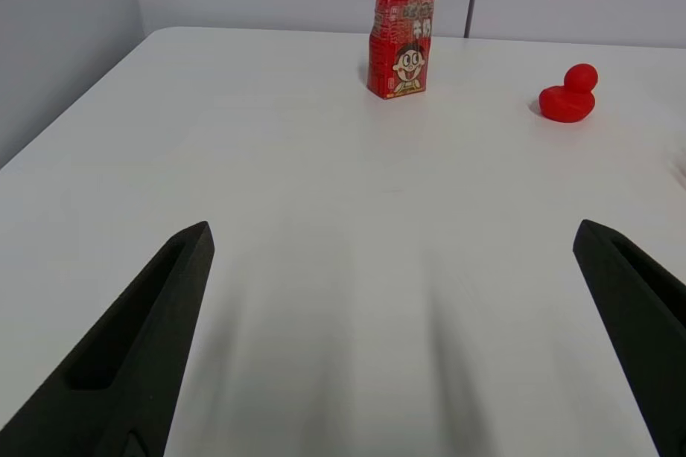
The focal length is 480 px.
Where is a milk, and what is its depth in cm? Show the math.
Position in the image: (401, 42)
Edges: (370, 38), (429, 45)
Size in the image = sqrt((429 - 370)^2 + (45 - 38)^2) = 59 px
Actual size ≈ 5.5 cm
Distance from the camera = focal length * actual size / size in the image = 480 * 5.5 / 59 = 44.7 cm
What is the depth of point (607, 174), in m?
0.356
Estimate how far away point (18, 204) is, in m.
0.302
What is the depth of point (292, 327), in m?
0.235
